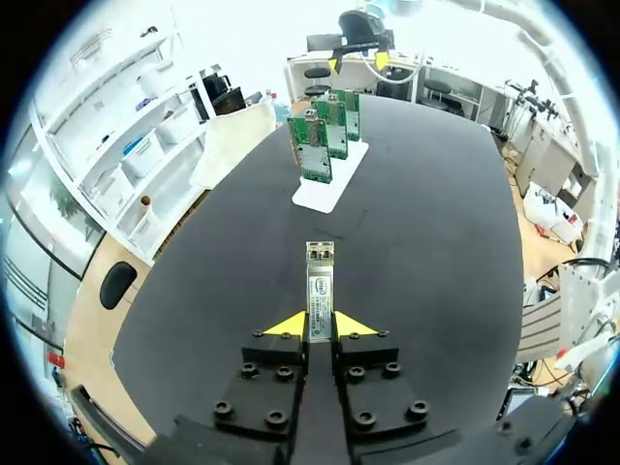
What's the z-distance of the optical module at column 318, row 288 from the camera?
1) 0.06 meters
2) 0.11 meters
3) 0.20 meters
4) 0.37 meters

2

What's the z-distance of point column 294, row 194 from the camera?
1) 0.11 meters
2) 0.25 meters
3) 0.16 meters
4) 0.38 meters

4

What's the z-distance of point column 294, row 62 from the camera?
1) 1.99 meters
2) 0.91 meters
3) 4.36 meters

1

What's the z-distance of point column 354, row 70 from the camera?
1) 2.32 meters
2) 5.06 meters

1

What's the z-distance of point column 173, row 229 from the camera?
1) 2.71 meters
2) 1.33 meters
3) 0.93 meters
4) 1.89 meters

2

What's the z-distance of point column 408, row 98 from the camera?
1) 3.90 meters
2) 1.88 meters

2

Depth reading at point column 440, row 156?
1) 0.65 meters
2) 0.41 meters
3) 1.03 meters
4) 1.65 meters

2

